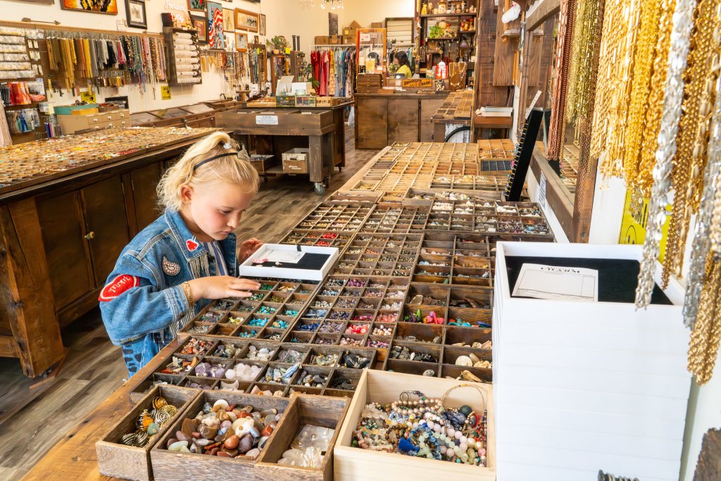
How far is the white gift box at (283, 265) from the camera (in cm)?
188.7
